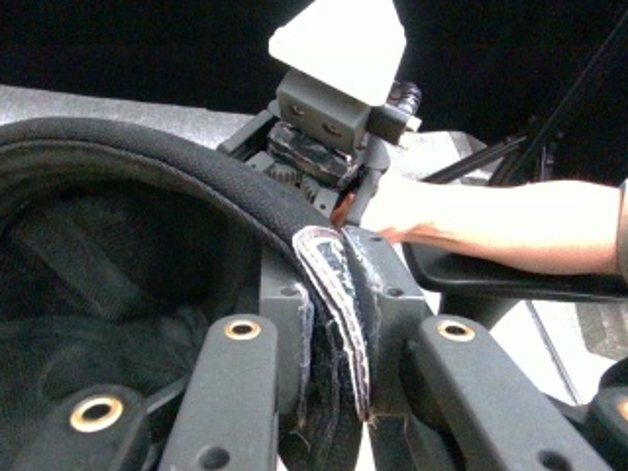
<question>Which sits further from the lens, the surface at (63, 136) or the cap near (65, 256)?</question>
<answer>the cap near (65, 256)</answer>
<question>What depth would a depth sensor at the camera report for the surface at (87, 52)? Roughly is fine. Write numbers in words.</question>
<answer>one hundred eighteen centimetres</answer>
<question>dist the surface at (261, 118) to the cap near (65, 256)? Roughly is fine. Write numbers in words.</question>
<answer>thirteen centimetres</answer>
